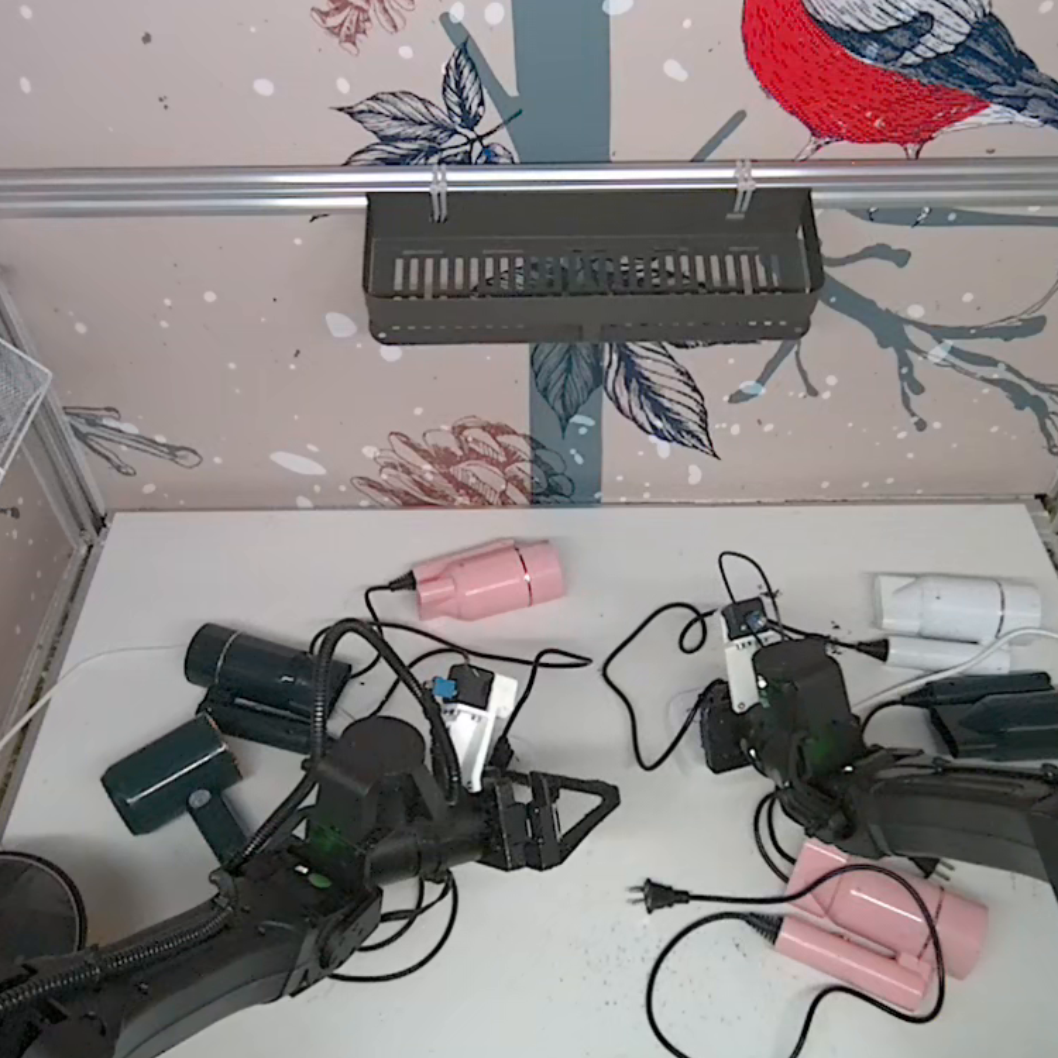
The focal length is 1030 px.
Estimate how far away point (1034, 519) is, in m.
1.232
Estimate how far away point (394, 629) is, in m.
1.097
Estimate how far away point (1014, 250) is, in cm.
102.6
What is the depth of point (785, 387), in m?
1.155
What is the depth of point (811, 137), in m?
0.947
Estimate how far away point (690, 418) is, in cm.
119.0
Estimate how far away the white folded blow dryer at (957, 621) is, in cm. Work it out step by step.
Actual span ~ 16.7 cm
Edges: (873, 621), (1041, 621)
Apparent span = 1041 - 873 = 168 px
Depth = focal length * actual span / apparent span = 1030 * 16.7 / 168 = 102.4 cm
